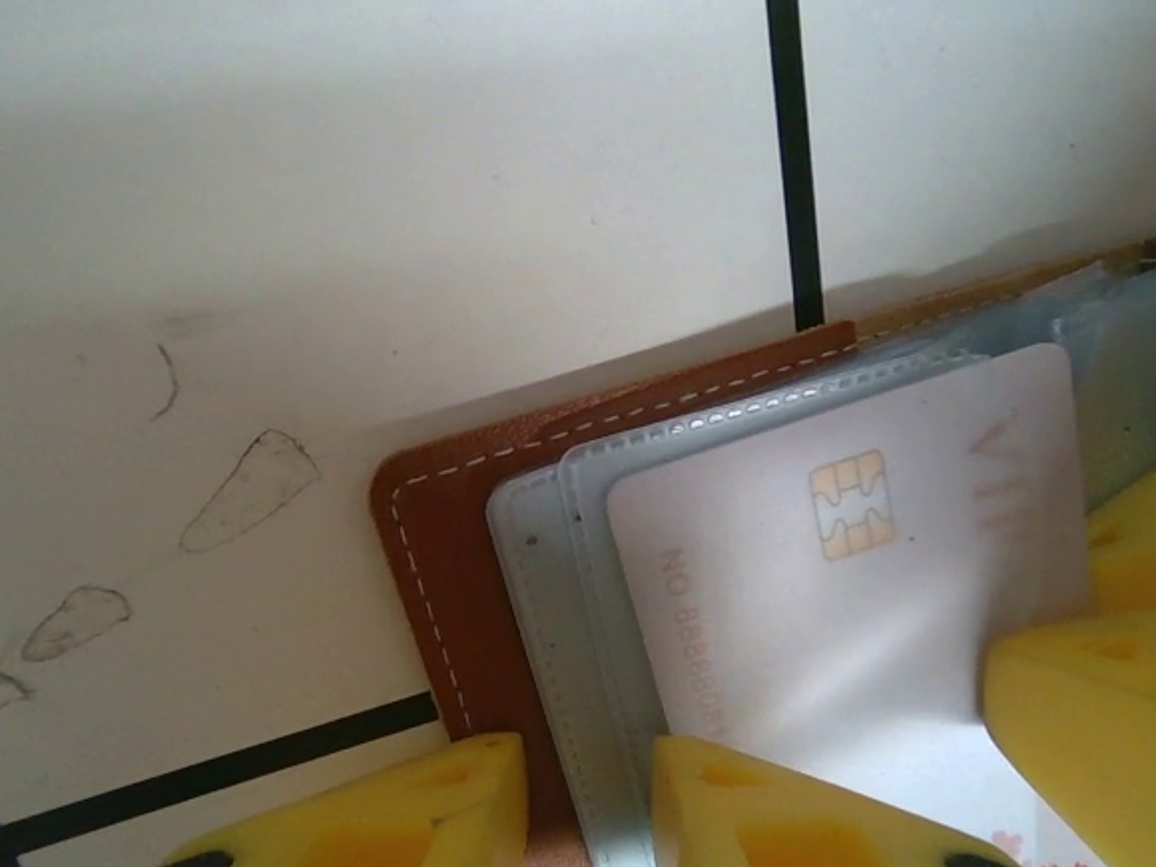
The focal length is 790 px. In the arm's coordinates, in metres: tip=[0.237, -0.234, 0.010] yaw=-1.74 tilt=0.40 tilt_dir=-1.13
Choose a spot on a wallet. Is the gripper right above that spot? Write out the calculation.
Wallet: at (433, 489)
Going straight down, the gripper lands at: (586, 770)
Error right in the image ≈ -0.016 m
Error up in the image ≈ 0.036 m
Image right, in the arm's axes = (cos(yaw), sin(yaw)) = (cos(-1.74), sin(-1.74)) = (-0.168, -0.986)
Image up, in the arm's axes = (-sin(yaw), cos(yaw)) = (0.986, -0.168)
Move = error right * image right + error up * image up = -0.016 * (-0.168, -0.986) + 0.036 * (0.986, -0.168) = (0.038, 0.010) m
Target = tip + move = (0.237, -0.234) + (0.038, 0.010) = (0.275, -0.224) m
Length of the move = sqrt(0.038^2 + 0.010^2) = 0.039 m
Lined up (within 0.02 m)? 0.039 >= 0.02, so no
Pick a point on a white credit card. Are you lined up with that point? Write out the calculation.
White credit card: at (824, 567)
Going straight down, the gripper lands at: (586, 770)
Error right in the image ≈ 0.026 m
Error up in the image ≈ 0.025 m
Image right, in the arm's axes = (cos(yaw), sin(yaw)) = (cos(-1.74), sin(-1.74)) = (-0.168, -0.986)
Image up, in the arm's axes = (-sin(yaw), cos(yaw)) = (0.986, -0.168)
Move = error right * image right + error up * image up = 0.026 * (-0.168, -0.986) + 0.025 * (0.986, -0.168) = (0.020, -0.030) m
Target = tip + move = (0.237, -0.234) + (0.020, -0.030) = (0.257, -0.264) m
Length of the move = sqrt(0.020^2 + (-0.030)^2) = 0.036 m
Lined up (within 0.02 m)? 0.036 >= 0.02, so no
